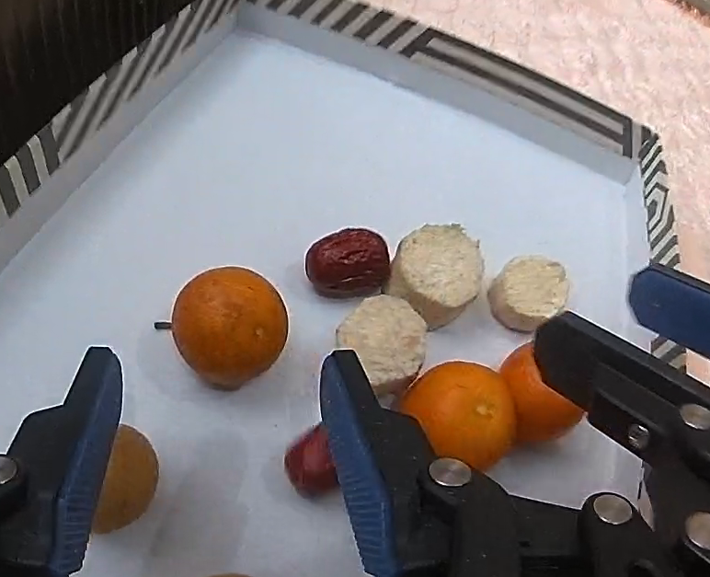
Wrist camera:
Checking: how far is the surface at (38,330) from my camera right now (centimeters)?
Its depth is about 15.4 centimeters.
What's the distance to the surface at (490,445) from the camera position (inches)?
Its depth is about 5.8 inches.
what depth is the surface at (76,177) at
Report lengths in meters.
Close to 0.182 meters.
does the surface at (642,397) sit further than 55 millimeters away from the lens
yes
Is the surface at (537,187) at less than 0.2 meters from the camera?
no
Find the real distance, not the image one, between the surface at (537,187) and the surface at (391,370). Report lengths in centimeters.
Around 13.5 centimeters.
